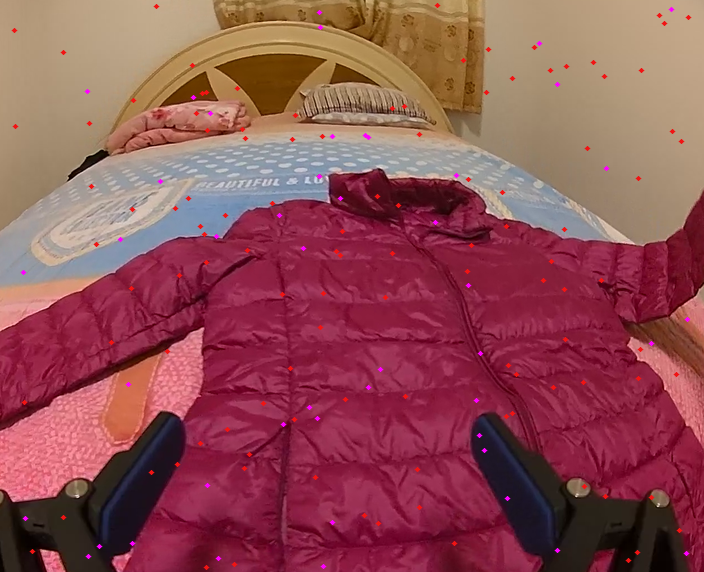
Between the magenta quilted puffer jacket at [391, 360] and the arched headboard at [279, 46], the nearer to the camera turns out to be the magenta quilted puffer jacket.
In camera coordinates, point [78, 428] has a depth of 17 cm.
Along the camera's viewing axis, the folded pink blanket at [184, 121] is 109 cm out.
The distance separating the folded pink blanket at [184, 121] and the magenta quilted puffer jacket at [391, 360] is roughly 128 cm.
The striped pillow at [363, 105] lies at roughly 140 cm from the camera.
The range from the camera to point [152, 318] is 26 cm.
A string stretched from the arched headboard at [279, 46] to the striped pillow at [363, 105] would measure 57 cm.
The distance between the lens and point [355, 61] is 150 cm.
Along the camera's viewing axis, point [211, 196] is 55 cm out.
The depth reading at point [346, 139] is 106 cm.
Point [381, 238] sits 41 cm from the camera.
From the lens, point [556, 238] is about 43 cm away.
